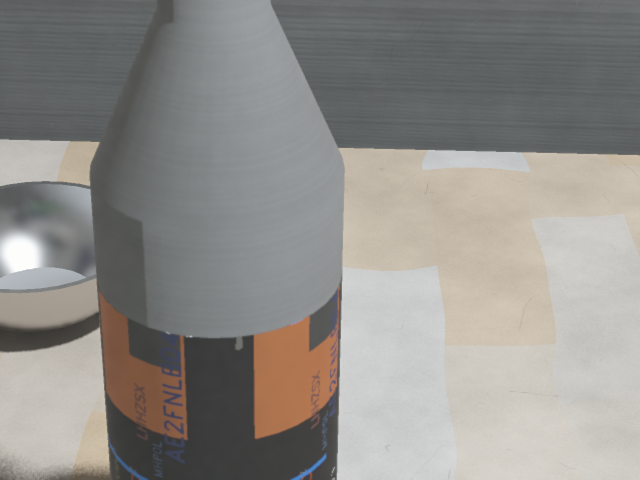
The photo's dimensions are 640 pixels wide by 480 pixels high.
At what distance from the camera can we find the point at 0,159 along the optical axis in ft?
2.81

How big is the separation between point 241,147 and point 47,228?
35.1 cm

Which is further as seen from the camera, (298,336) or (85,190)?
(85,190)

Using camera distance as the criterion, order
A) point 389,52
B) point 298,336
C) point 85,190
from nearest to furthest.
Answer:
point 298,336, point 85,190, point 389,52

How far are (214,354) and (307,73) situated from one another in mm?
605

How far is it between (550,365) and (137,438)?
0.27 metres

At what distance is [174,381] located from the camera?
45.4cm

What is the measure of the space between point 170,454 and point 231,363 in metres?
0.04

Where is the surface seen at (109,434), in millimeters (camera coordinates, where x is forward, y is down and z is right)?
(493, 63, -68)

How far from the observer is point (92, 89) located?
1.04 m

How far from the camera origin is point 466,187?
836 mm

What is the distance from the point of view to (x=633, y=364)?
0.69 m

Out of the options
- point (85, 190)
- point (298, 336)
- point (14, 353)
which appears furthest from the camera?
point (85, 190)

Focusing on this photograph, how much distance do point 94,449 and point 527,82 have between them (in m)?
0.50

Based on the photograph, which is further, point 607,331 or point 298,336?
point 607,331

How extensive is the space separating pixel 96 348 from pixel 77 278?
5.5 centimetres

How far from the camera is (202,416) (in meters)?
0.46

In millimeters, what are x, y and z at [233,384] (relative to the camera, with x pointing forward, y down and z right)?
(452, 43, -26)

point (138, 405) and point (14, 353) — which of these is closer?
point (138, 405)

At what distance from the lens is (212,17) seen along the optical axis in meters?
0.42

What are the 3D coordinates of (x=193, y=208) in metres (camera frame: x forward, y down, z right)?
(0.425, -0.009, -0.035)

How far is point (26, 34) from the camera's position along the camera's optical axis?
3.359 feet

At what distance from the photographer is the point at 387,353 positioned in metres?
0.70
